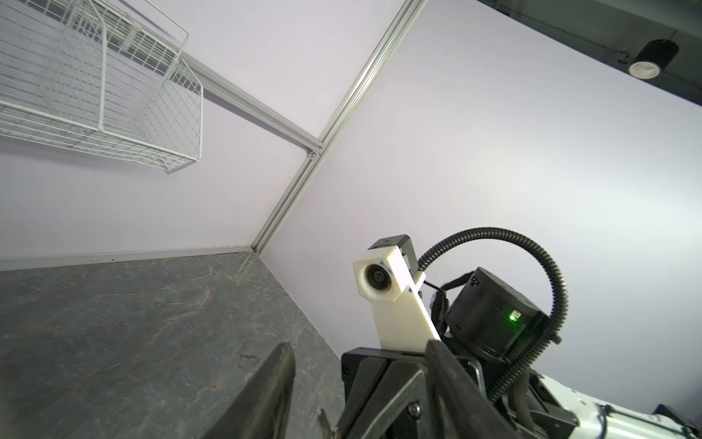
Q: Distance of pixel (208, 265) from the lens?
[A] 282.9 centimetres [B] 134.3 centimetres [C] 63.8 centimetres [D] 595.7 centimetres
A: C
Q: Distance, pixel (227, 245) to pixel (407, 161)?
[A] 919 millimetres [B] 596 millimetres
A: B
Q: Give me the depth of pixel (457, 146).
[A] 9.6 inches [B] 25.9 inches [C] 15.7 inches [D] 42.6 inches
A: B
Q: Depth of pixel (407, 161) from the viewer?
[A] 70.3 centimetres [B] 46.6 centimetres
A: A
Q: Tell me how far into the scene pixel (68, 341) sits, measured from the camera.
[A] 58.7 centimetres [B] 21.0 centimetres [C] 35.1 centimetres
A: C
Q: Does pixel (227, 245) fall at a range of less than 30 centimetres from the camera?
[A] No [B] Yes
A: A
